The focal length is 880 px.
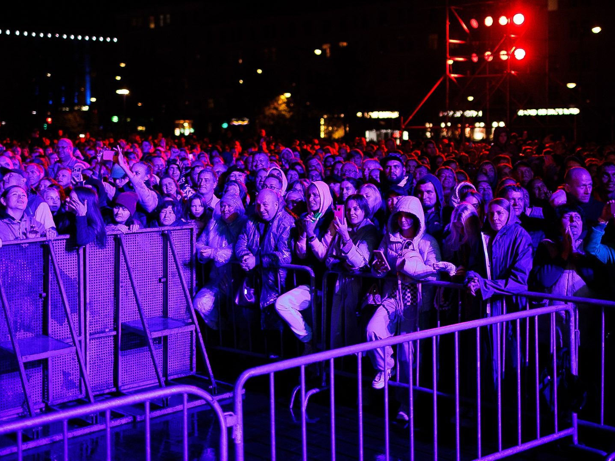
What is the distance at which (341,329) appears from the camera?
8093 mm

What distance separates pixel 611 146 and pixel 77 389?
1650 cm

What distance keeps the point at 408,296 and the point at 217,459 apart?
211 centimetres

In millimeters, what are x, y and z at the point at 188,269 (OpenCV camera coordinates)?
(-1182, 384, 8713)

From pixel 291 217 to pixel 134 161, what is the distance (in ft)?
25.8

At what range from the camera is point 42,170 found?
1387cm

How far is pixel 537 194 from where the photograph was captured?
33.2 feet

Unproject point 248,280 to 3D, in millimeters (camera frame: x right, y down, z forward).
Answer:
(-589, 496, 8756)

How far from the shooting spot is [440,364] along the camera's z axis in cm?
756

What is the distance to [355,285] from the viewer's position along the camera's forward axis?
313 inches

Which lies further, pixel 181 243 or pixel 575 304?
pixel 181 243

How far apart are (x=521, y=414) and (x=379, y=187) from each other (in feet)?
18.1

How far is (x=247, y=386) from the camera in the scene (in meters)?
8.63

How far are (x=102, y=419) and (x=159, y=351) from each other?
1071 millimetres

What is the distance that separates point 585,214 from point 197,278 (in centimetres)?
421

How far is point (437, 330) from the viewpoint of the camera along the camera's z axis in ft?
17.7

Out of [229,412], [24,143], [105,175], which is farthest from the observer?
[24,143]

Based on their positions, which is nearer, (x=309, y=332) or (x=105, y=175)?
(x=309, y=332)

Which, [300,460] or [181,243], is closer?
[300,460]

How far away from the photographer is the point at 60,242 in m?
7.56

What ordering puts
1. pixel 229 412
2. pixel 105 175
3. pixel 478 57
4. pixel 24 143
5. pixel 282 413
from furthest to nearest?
pixel 24 143
pixel 478 57
pixel 105 175
pixel 282 413
pixel 229 412

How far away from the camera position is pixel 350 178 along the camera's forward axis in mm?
11154

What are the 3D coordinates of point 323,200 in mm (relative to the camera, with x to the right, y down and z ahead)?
(164, -302, 8861)
